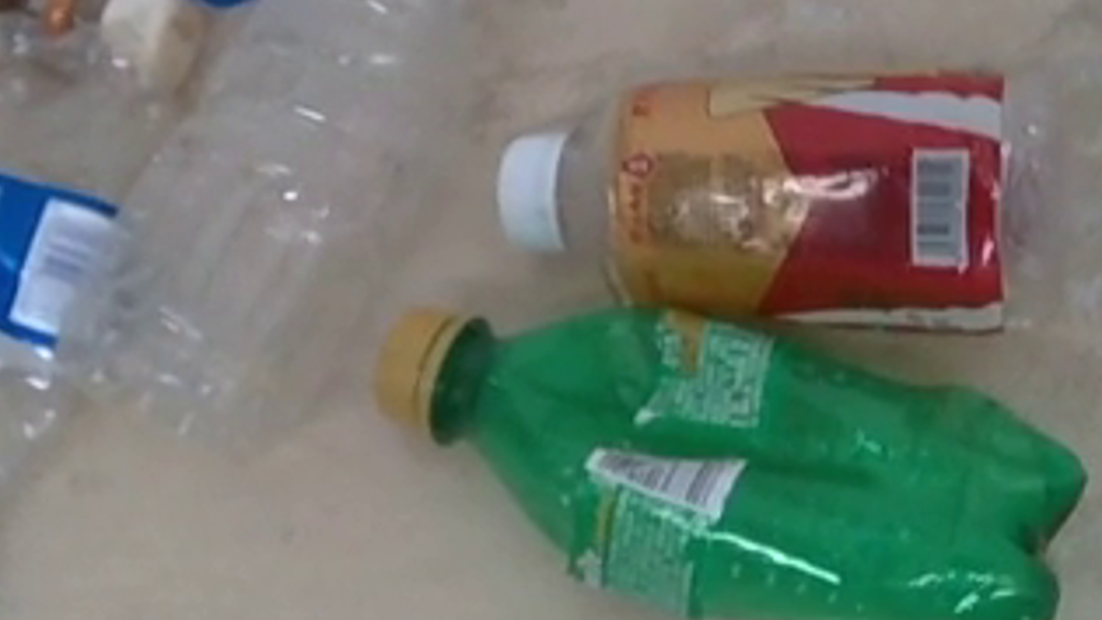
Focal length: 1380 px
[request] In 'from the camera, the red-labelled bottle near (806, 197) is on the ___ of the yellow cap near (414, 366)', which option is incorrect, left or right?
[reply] left
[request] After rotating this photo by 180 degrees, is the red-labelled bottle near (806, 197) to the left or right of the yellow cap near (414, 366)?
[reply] left
